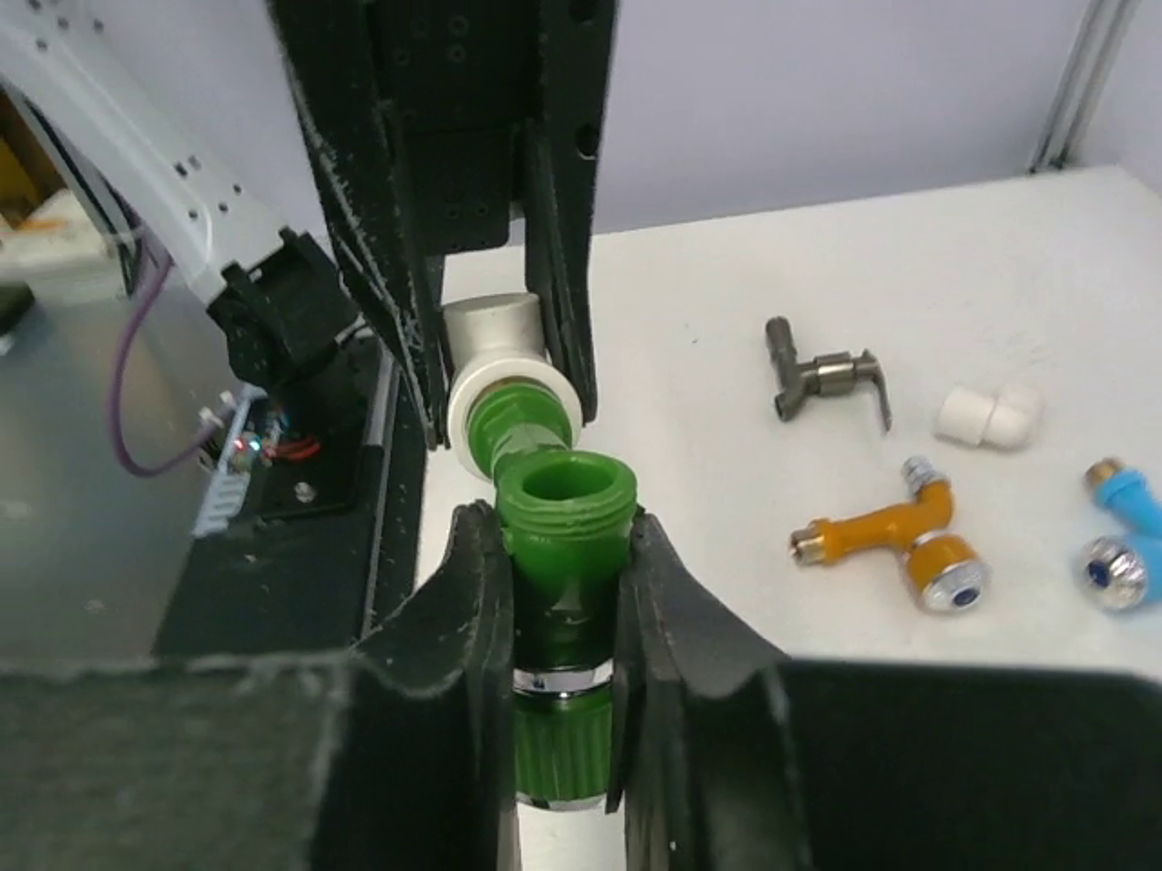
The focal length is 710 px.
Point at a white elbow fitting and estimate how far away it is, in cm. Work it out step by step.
Position in the image: (974, 418)
Edges: (987, 394), (987, 445)
Span in pixels = 445 - 394 = 51 px
Physical span: about 3.4 cm
Distance = focal length * physical span / span in pixels = 710 * 3.4 / 51 = 47.3 cm
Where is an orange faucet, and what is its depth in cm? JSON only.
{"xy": [946, 570], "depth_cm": 37.6}
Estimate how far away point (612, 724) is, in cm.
11.6
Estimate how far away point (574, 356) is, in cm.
20.8
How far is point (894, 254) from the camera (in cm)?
64.3
